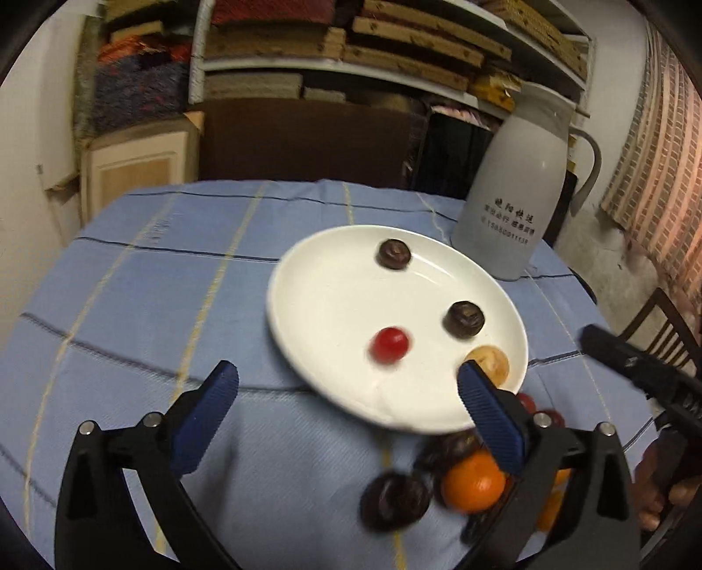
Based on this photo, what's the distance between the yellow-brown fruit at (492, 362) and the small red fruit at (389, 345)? It comes to 8.7 centimeters.
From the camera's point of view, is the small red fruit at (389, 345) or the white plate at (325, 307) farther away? The white plate sits farther back.
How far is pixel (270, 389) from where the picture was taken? Looks like 19.1 centimeters.
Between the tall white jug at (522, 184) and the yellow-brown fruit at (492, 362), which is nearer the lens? The yellow-brown fruit is in front.
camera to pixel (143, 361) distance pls Depth: 17.9 centimeters.
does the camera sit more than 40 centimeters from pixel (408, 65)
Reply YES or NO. YES
